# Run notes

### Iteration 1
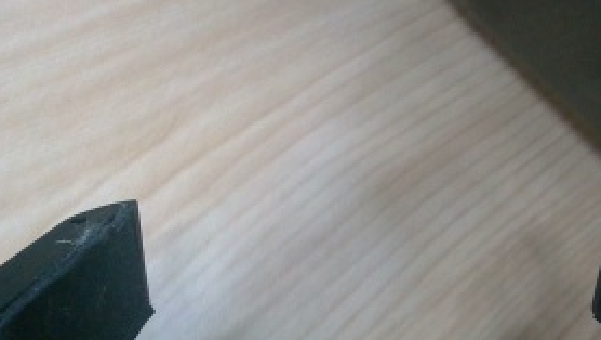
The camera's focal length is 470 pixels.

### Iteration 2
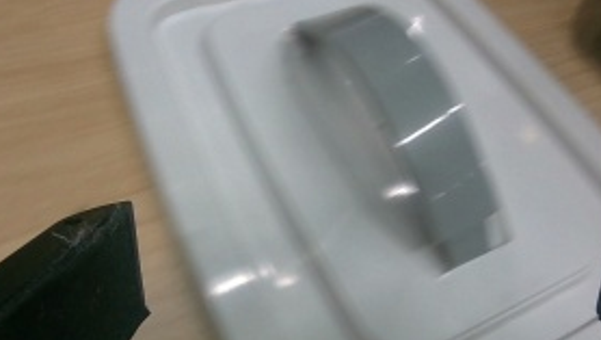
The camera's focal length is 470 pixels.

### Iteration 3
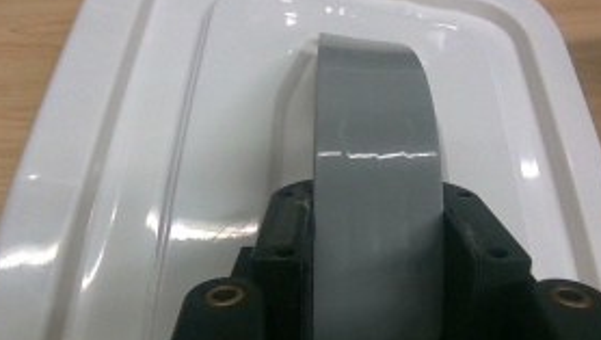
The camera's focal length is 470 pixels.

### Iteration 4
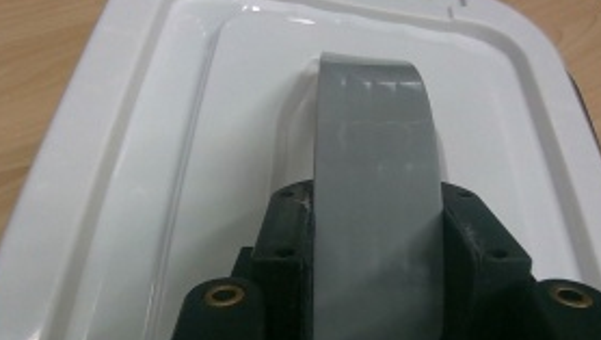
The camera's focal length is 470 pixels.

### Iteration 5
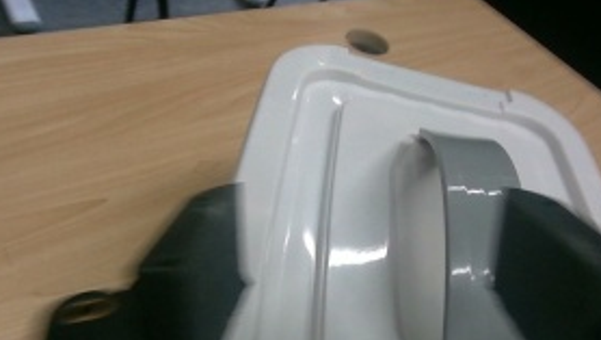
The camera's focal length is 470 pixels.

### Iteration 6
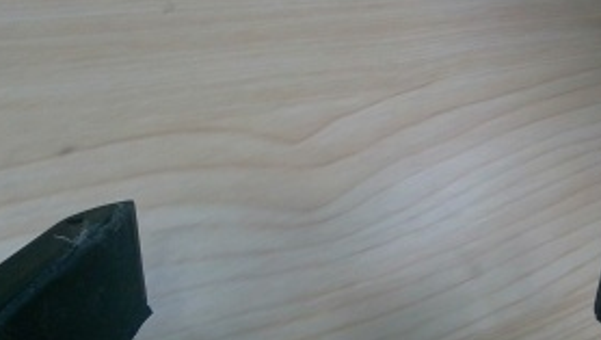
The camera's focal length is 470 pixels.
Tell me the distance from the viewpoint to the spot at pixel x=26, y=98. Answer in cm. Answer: 14.9 cm.
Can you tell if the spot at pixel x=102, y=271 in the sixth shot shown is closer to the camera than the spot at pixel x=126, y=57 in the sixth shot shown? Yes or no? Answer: Yes.
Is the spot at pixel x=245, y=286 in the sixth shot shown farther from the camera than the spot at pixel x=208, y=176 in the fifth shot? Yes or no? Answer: No.
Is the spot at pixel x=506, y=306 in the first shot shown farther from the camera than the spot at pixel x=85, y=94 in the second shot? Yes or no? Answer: No.
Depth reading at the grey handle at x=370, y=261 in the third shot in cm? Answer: 8.7 cm.
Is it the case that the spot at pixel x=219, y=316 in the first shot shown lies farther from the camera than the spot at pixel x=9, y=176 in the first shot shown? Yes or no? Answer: No.
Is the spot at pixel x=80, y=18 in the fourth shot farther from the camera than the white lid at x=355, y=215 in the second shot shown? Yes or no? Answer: Yes.
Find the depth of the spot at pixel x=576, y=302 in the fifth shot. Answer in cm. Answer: 7.1 cm.
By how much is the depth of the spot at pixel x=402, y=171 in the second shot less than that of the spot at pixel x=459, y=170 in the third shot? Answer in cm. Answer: 5.1 cm.
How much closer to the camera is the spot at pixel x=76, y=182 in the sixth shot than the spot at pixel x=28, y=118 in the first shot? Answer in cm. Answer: 2.3 cm.
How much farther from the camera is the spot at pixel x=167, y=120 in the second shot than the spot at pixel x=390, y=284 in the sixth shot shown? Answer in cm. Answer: 6.8 cm.
